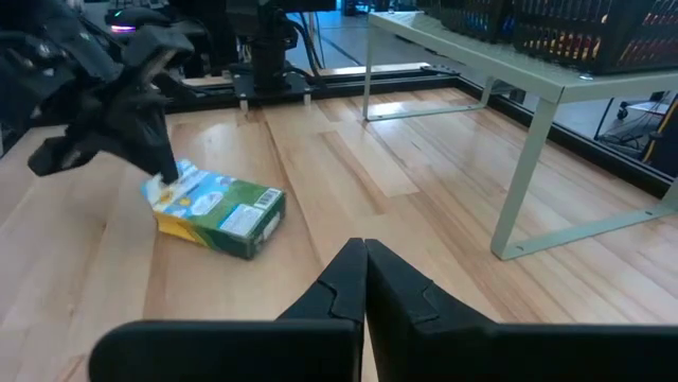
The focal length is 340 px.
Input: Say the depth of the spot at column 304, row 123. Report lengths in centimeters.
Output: 52.8 cm
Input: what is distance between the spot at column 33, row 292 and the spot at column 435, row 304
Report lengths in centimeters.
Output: 32.4 cm
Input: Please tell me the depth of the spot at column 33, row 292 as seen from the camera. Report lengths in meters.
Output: 0.261 m
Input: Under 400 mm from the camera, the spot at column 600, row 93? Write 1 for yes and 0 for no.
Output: 1
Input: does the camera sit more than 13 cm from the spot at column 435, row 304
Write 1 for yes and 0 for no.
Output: 0
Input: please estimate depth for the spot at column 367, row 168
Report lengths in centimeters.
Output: 42.4 cm
